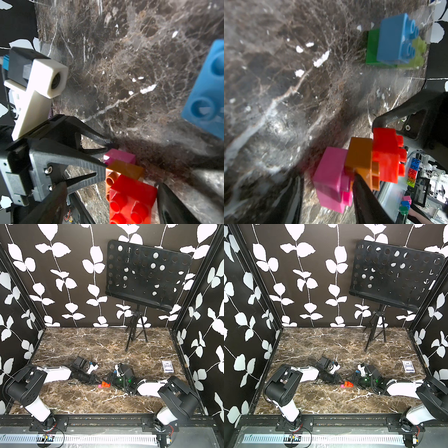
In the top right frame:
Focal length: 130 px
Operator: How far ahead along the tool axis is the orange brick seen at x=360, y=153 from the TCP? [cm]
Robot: 1.1 cm.
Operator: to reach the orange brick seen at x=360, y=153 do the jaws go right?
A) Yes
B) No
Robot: A) Yes
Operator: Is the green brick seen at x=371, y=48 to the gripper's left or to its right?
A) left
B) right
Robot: B) right
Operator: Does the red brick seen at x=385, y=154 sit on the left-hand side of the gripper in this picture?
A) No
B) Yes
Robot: A) No
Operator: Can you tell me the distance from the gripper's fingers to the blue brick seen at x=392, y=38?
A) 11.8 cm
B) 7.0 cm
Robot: A) 11.8 cm
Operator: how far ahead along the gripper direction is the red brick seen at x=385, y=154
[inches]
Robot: 0.3 in.
